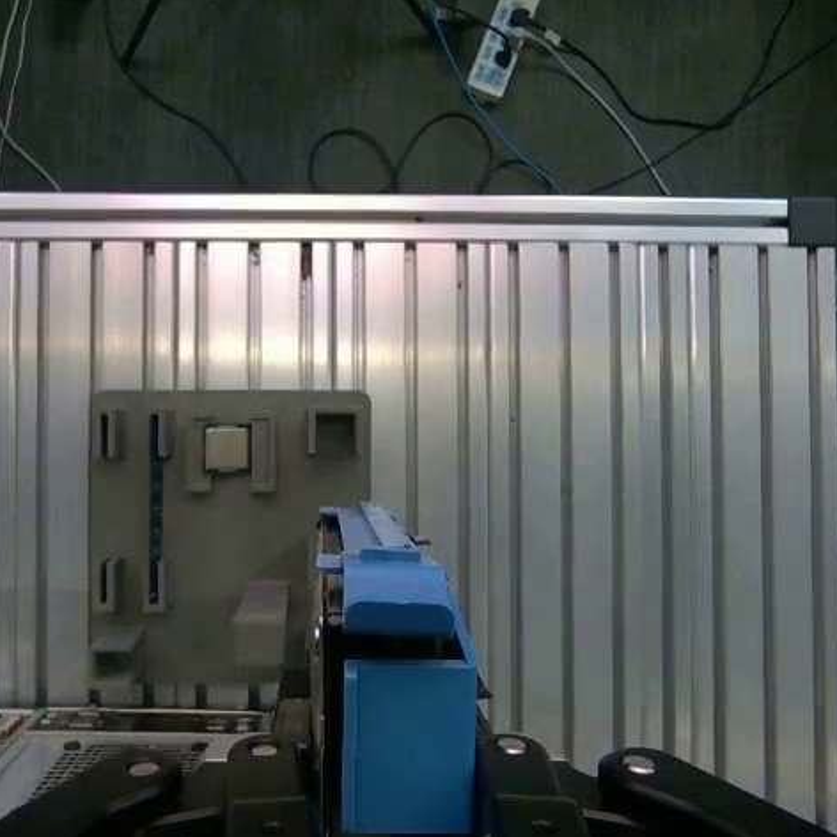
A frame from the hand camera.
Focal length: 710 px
In this gripper camera view, is the small square chip too wide to fit between fingers that open to 0.017m?
Yep
To get to the small square chip, does the disk need to travel up or down in the frame?
Up
Which horizontal direction in the frame leads the small square chip to the disk?
Right
